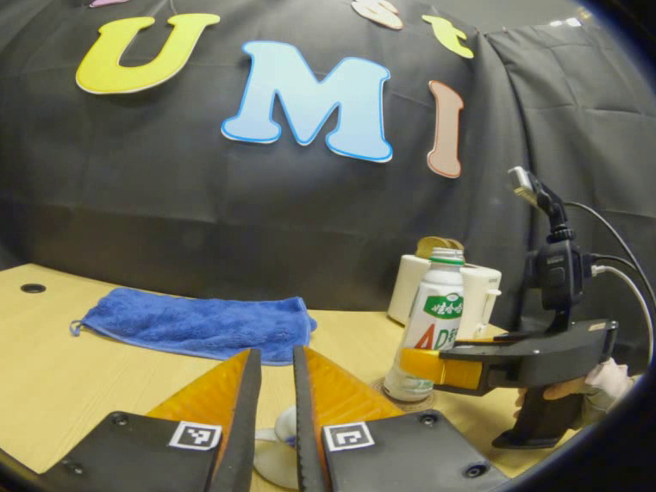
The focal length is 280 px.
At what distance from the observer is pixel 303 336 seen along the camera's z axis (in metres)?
0.442

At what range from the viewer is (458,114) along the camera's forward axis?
2.527ft

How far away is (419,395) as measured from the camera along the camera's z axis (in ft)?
0.902

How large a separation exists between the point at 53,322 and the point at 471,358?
0.558 m

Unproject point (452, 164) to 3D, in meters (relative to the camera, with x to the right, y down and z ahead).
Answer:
(0.407, -0.282, 0.785)

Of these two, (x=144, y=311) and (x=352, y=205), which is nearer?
(x=144, y=311)

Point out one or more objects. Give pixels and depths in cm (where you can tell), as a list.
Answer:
- coaster (406, 405): 28.4 cm
- teapot (275, 453)
- bottle (434, 320): 25.9 cm

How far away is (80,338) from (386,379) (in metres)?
0.430

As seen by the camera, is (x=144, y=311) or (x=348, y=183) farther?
(x=348, y=183)

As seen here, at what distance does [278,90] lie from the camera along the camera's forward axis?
1.863ft

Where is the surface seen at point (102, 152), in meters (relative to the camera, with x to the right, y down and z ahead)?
(-0.503, -0.241, 0.441)

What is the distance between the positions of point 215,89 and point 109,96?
0.274 meters

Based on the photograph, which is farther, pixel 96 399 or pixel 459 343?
pixel 459 343

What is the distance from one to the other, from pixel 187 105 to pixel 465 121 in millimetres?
860

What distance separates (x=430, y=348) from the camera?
26.0 centimetres

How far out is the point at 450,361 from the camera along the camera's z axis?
231mm

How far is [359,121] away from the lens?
2.096 ft

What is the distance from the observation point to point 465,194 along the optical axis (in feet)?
2.604
